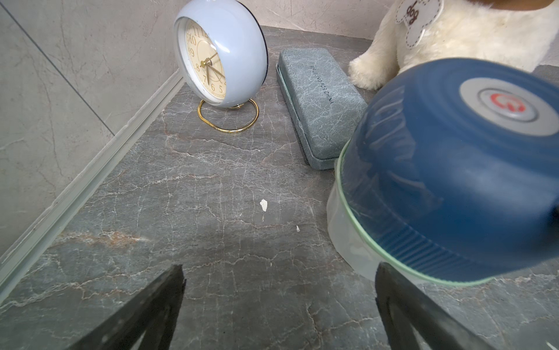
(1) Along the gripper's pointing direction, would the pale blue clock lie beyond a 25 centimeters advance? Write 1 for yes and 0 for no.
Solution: 0
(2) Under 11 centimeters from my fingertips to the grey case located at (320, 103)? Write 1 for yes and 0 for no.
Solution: 0
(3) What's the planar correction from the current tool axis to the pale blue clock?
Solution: Left 4.9 centimeters and up 9.1 centimeters
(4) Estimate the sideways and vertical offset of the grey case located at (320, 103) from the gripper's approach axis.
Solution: Right 4.2 centimeters and up 5.3 centimeters
